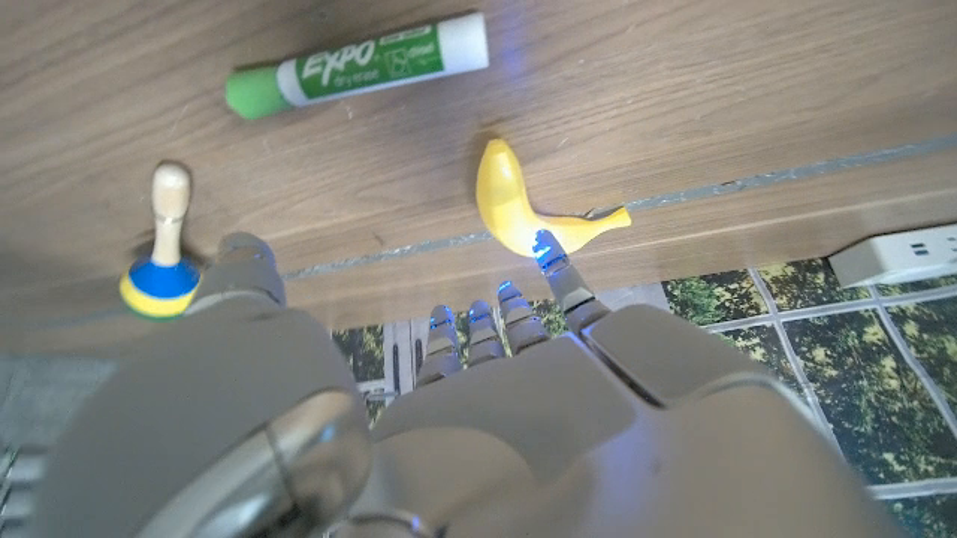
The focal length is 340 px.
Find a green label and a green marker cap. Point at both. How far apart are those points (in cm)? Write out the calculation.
Green label: at (391, 59), depth: about 14.1 cm
Green marker cap: at (254, 96), depth: about 15.4 cm
Gap in the image plane: about 6.6 cm
Depth gap = 15.4 - 14.1 = 1.3 cm
Total distance = sqrt(gap in the image plane^2 + depth gap^2) = sqrt(6.6^2 + 1.3^2) = 6.7 cm
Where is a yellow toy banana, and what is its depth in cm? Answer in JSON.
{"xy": [513, 221], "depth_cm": 24.3}
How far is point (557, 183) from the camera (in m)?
0.259
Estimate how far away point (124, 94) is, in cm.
16.1
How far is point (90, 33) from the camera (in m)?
0.136
